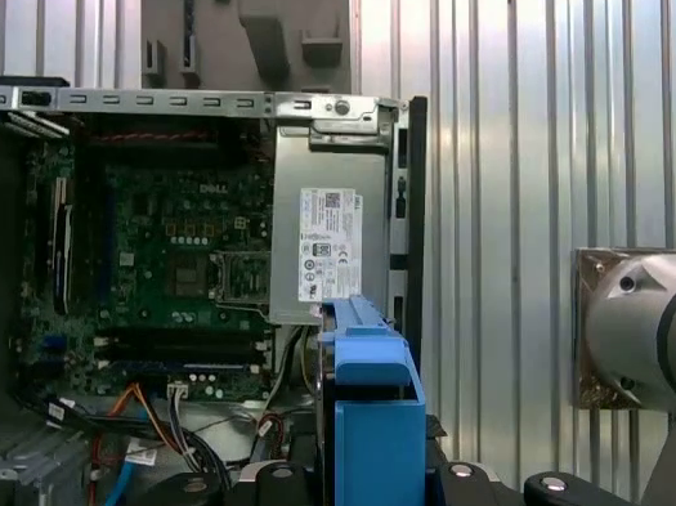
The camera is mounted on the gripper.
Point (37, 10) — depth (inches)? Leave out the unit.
19.8
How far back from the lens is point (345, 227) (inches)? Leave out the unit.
13.8
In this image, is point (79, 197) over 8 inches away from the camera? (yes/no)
yes
